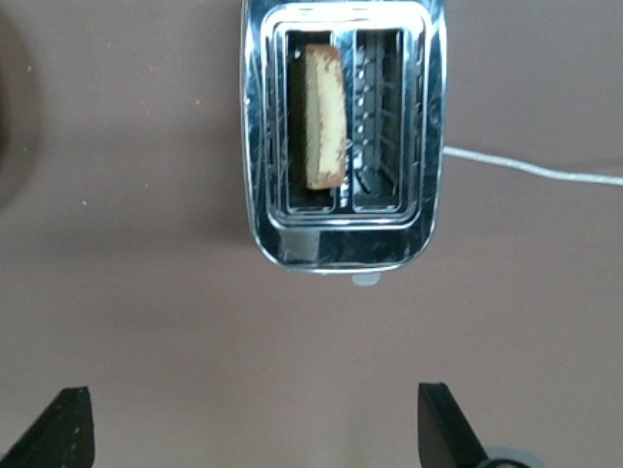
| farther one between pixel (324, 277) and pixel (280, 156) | pixel (324, 277) |
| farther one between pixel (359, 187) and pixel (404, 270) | pixel (404, 270) |
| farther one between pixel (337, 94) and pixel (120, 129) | pixel (120, 129) |
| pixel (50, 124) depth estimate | 584 millimetres |
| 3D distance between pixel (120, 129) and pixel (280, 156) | 249 millimetres |
